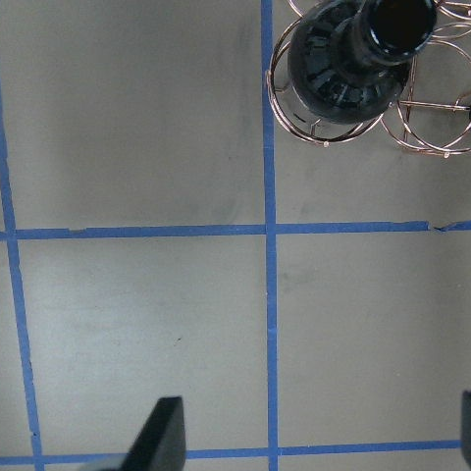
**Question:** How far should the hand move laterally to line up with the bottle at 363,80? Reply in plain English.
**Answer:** The off-center distance of the bottle at 363,80 from the gripper centerline is 1.1 in to the right.

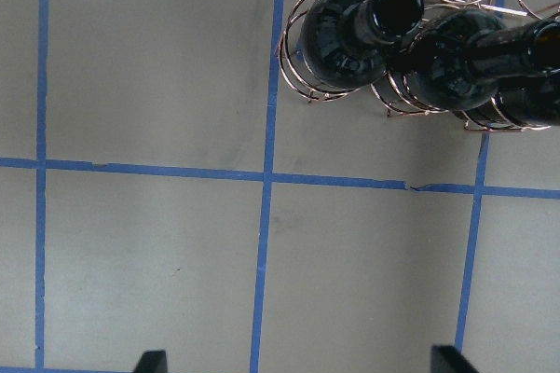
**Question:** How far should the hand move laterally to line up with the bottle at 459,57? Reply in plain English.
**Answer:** The off-center distance of the bottle at 459,57 from the gripper centerline is 4.7 in to the right.

